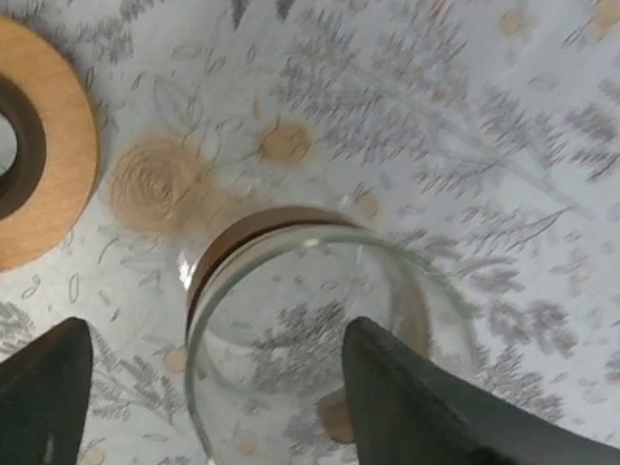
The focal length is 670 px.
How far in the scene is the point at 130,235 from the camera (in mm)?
280

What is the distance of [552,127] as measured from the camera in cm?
30.7

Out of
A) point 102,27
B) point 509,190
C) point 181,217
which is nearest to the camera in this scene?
point 102,27

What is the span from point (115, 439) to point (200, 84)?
0.537 ft

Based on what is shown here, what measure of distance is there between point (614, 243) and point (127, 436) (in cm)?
23.9

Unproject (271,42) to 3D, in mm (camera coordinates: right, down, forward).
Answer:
(-17, -78, 277)

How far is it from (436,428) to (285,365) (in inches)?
8.77

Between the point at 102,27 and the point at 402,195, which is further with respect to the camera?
the point at 402,195

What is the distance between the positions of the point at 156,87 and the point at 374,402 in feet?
0.638

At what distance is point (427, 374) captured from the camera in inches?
4.25

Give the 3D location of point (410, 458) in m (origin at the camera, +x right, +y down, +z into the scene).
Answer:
(0.014, 0.031, 0.095)

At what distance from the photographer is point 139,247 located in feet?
0.925

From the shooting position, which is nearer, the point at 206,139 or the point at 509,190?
the point at 206,139

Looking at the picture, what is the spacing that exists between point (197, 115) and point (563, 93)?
6.22 inches

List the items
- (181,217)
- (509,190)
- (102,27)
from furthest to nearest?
(509,190)
(181,217)
(102,27)

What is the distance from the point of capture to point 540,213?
12.35 inches

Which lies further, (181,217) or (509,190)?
(509,190)

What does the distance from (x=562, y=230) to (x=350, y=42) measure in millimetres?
128

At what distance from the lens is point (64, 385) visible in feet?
0.373

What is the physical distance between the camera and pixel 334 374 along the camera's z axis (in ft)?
1.016

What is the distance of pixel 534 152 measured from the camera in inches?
12.12

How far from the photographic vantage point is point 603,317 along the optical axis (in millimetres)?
330

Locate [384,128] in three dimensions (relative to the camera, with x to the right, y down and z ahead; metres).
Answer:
(0.030, -0.044, 0.293)
